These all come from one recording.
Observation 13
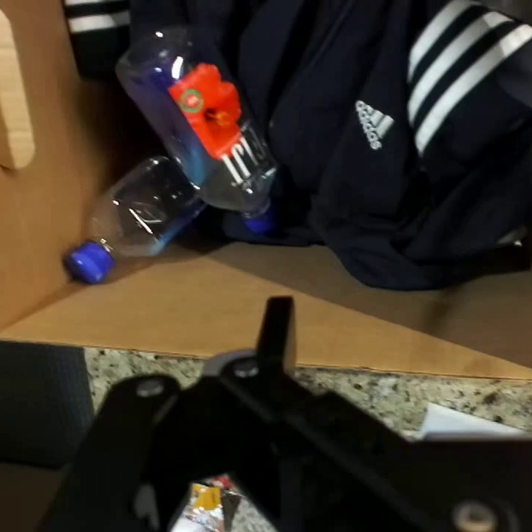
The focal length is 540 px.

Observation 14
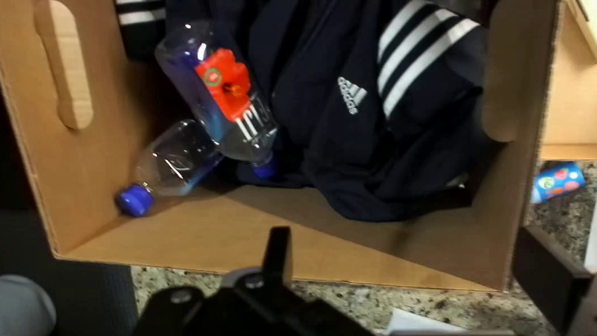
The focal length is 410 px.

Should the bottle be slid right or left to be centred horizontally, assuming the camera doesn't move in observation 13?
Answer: Right
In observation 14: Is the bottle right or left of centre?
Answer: Left
